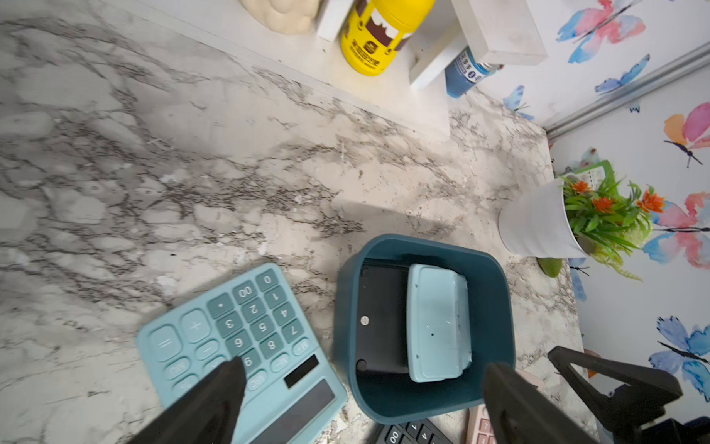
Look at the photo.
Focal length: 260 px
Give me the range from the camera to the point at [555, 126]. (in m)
0.675 m
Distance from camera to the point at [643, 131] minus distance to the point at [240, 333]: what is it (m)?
0.320 m
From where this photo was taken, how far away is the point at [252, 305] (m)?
0.237 m
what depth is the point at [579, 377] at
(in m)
0.200 m
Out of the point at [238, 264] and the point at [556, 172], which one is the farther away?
The point at [556, 172]
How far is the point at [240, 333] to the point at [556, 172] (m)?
0.822 m
